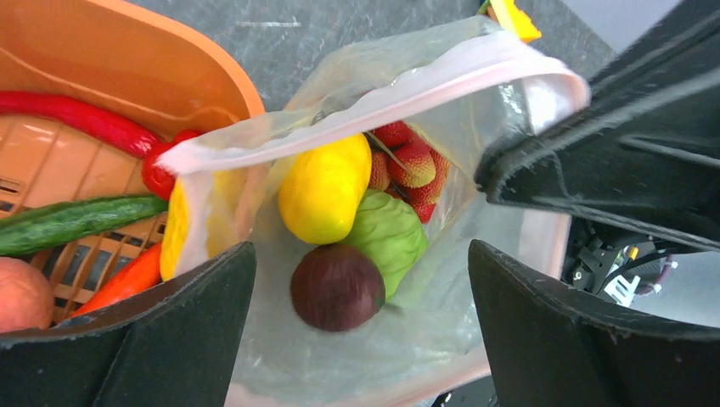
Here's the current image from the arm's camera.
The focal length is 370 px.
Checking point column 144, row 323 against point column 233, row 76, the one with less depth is point column 144, row 323.
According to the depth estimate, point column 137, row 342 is 0.072 m from the camera.
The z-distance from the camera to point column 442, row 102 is 0.080 m.
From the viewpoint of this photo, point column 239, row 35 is 0.390 m away.
